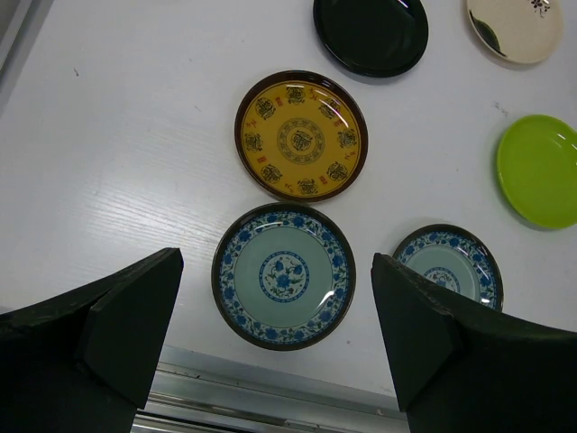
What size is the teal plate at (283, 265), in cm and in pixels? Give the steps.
Actual size ~ 14.9 cm
Edge pixels: (283, 204), (283, 350)
Size in pixels = 350 - 204 = 146 px
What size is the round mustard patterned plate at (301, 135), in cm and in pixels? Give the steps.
Actual size ~ 15.0 cm
Edge pixels: (235, 136), (367, 136)
Size in pixels = 367 - 235 = 132 px
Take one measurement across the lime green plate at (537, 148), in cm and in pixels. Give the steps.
Actual size ~ 14.5 cm
Edge pixels: (536, 115), (536, 224)
Size in pixels = 224 - 115 = 109 px
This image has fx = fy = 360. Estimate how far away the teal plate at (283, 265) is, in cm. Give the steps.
Distance = focal length * actual size / size in pixels = 360 * 14.9 / 146 = 36.7 cm
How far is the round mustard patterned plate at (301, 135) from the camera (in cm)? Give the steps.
Distance = focal length * actual size / size in pixels = 360 * 15.0 / 132 = 40.9 cm
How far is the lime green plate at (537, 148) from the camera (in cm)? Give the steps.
Distance = focal length * actual size / size in pixels = 360 * 14.5 / 109 = 47.9 cm
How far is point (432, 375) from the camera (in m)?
0.086
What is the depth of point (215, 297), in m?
0.345
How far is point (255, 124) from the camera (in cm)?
38.9
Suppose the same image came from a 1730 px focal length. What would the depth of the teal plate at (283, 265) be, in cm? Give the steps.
Distance = focal length * actual size / size in pixels = 1730 * 14.9 / 146 = 176.6 cm
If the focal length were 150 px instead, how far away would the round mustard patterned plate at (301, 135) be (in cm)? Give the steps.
Distance = focal length * actual size / size in pixels = 150 * 15.0 / 132 = 17.0 cm
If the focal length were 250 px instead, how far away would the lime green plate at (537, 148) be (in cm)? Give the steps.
Distance = focal length * actual size / size in pixels = 250 * 14.5 / 109 = 33.3 cm
